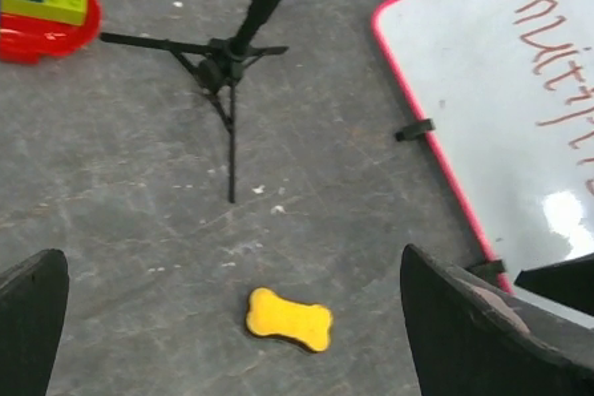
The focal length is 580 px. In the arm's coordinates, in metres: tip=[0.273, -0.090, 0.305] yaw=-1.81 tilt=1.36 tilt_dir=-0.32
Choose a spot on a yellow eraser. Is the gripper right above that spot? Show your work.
Yellow eraser: at (278, 318)
Going straight down, the gripper lands at: (85, 391)
Gap right in the image ~ 0.140 m
Gap up in the image ~ 0.059 m
Image right, in the arm's axes = (cos(yaw), sin(yaw)) = (cos(-1.81), sin(-1.81)) = (-0.237, -0.972)
Image up, in the arm's axes = (-sin(yaw), cos(yaw)) = (0.972, -0.237)
Move = gap right * image right + gap up * image up = 0.140 * (-0.237, -0.972) + 0.059 * (0.972, -0.237) = (0.024, -0.150) m
New position = tip + move = (0.273, -0.090) + (0.024, -0.150) = (0.297, -0.240) m
Distance to move = sqrt(0.024**2 + (-0.150)**2) = 0.152 m
Lined up (within 0.02 m)? 0.152 >= 0.02, so no
